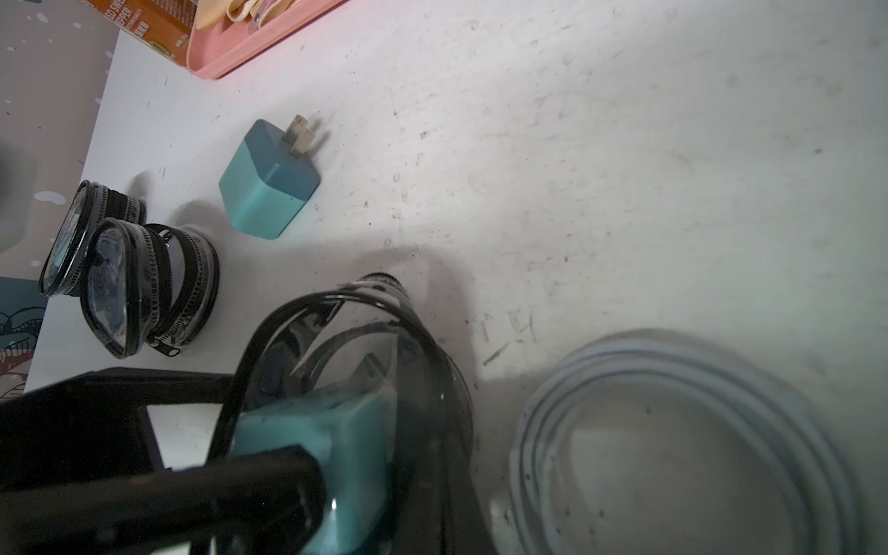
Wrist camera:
the loose teal adapter at <268, 181> distance to camera - 15.2 centimetres
Vertical end effector aim correction toward the loose teal adapter at <268, 181> (wrist cam) - up
sideways offset of the loose teal adapter at <268, 181> from fingertips - left 8.6 centimetres
